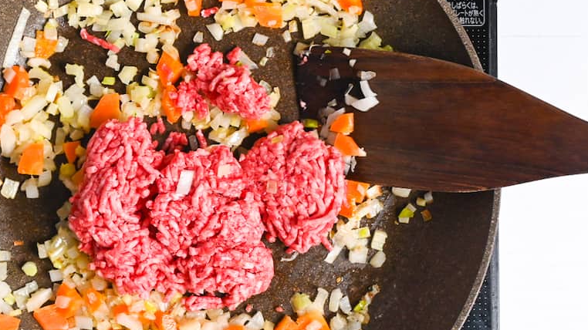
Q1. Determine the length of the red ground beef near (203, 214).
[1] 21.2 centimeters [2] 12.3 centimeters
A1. [2]

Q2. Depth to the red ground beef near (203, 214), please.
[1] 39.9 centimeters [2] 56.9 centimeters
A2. [1]

